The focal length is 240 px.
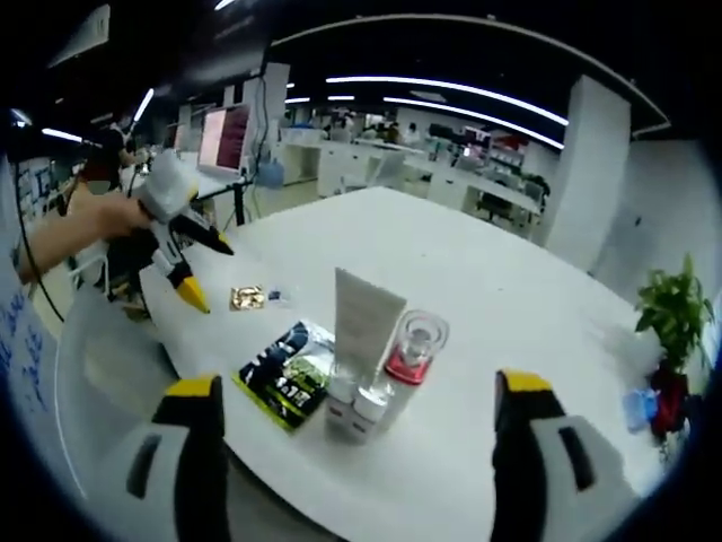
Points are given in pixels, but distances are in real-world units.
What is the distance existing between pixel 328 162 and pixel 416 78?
9.787 feet

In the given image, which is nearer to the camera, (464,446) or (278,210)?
(464,446)

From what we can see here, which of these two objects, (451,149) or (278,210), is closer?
(278,210)

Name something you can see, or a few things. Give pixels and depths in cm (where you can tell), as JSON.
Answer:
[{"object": "tube", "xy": [362, 325], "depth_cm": 18.7}, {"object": "pink-banded clear bottle", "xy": [408, 351]}]

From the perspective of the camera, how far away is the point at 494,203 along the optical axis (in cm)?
287.1

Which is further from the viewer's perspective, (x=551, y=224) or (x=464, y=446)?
(x=551, y=224)

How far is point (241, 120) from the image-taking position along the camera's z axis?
53.2 cm

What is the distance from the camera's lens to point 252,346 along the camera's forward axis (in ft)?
1.041

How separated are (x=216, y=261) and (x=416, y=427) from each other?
52.0 centimetres

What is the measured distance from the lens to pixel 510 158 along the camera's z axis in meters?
3.773

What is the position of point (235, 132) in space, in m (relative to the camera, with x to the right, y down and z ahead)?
(-0.373, -0.415, 0.559)

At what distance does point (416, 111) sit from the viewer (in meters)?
4.265

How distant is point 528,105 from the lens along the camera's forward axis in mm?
2735

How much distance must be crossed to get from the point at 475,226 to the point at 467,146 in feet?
14.202

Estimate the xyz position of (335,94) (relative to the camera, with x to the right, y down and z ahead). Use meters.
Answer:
(-0.537, -4.108, 4.422)

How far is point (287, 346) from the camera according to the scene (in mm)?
327

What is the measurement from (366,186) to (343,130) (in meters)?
3.461

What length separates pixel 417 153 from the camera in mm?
4208
